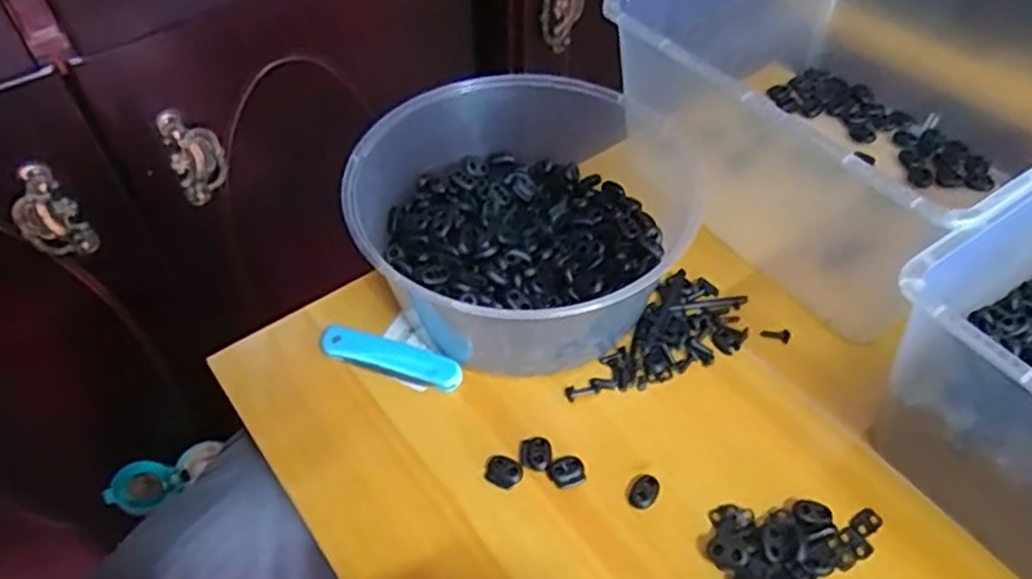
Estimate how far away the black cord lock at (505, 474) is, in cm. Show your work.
Edges: (484, 472), (523, 472)
Real size across the view: about 2.3 cm
Size in pixels = 523 - 484 = 39 px
Focal length: about 740 px
Distance from the camera = focal length * real size / size in pixels = 740 * 2.3 / 39 = 43.6 cm
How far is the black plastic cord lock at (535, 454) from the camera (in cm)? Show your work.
Edges: (537, 436), (537, 471)
Real size across the view: about 2.1 cm
Size in pixels = 471 - 436 = 35 px
Distance from the camera = focal length * real size / size in pixels = 740 * 2.1 / 35 = 44.4 cm
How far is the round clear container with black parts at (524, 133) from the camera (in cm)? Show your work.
Edges: (343, 215), (702, 215)
Real size across the view: about 25.1 cm
Size in pixels = 702 - 343 = 359 px
Distance from the camera = focal length * real size / size in pixels = 740 * 25.1 / 359 = 51.7 cm
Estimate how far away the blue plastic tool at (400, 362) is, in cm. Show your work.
Edges: (320, 336), (462, 378)
Real size across the view: about 10.0 cm
Size in pixels = sqrt((462 - 320)^2 + (378 - 336)^2) = 148 px
Distance from the camera = focal length * real size / size in pixels = 740 * 10.0 / 148 = 50.0 cm
